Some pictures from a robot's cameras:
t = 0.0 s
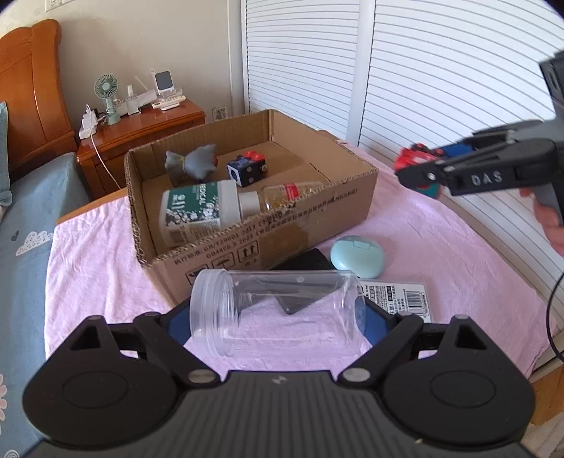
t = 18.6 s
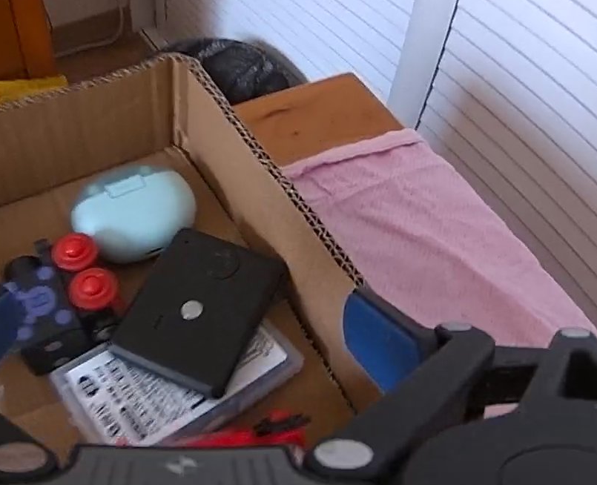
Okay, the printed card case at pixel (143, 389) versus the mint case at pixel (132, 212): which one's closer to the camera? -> the printed card case
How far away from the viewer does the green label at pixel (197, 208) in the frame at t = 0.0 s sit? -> 250 mm
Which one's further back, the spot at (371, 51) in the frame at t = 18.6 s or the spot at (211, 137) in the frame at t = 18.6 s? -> the spot at (371, 51) in the frame at t = 18.6 s
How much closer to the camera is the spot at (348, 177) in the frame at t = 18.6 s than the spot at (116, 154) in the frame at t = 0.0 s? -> 397 mm
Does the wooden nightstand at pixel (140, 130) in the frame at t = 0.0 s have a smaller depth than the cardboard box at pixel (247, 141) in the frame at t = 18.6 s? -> no
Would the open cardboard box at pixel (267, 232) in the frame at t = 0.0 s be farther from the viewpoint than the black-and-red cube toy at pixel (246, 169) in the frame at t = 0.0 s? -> no
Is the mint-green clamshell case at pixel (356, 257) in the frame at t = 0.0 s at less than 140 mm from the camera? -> no
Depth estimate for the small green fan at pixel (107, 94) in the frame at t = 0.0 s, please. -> 732 mm
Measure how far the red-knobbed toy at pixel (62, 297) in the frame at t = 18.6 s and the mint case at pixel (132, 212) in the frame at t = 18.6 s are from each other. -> 53 mm
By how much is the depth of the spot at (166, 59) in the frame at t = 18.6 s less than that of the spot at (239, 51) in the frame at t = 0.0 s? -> 789 mm
